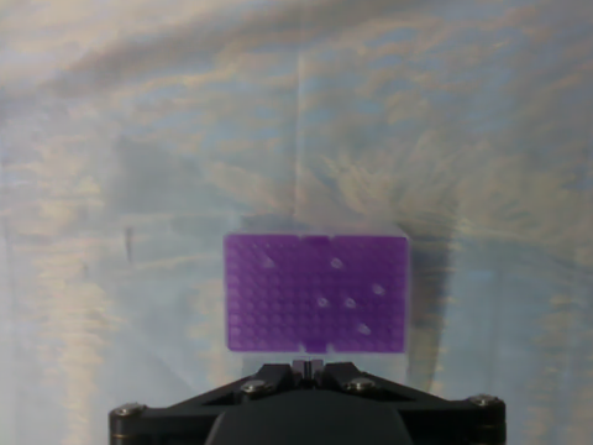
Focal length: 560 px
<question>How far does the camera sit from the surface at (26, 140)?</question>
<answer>Looks like 0.395 m.</answer>
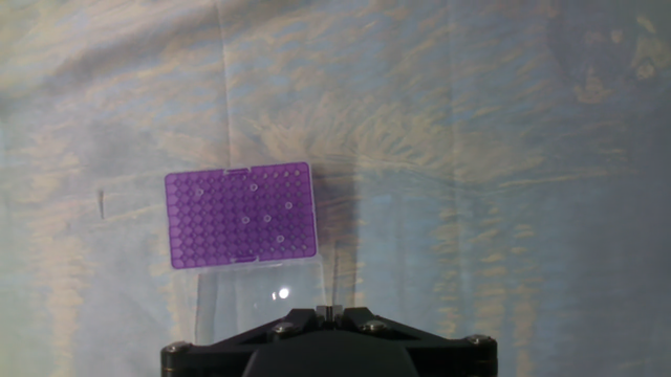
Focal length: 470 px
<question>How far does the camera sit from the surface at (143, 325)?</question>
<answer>Looks like 0.432 m.</answer>
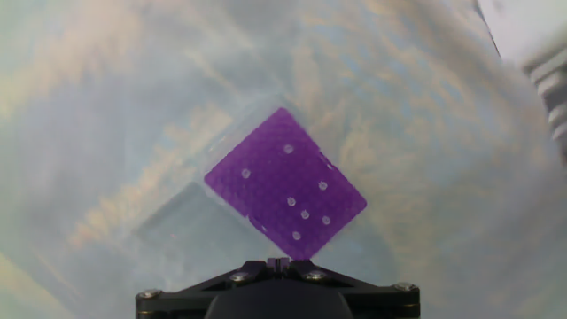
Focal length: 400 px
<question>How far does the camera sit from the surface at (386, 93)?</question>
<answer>Looks like 0.359 m.</answer>
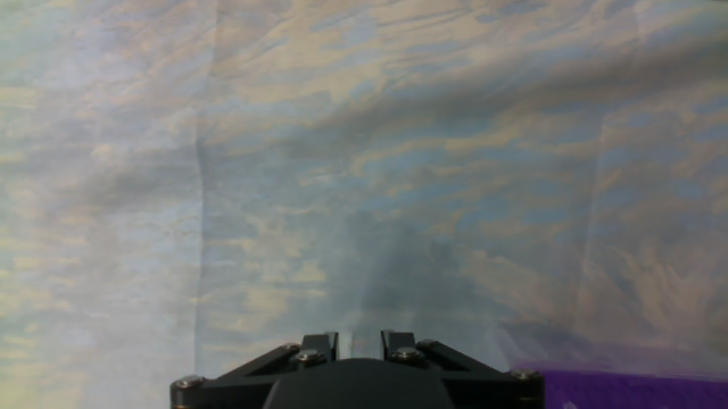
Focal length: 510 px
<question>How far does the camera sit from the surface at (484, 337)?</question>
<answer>Looks like 0.282 m.</answer>
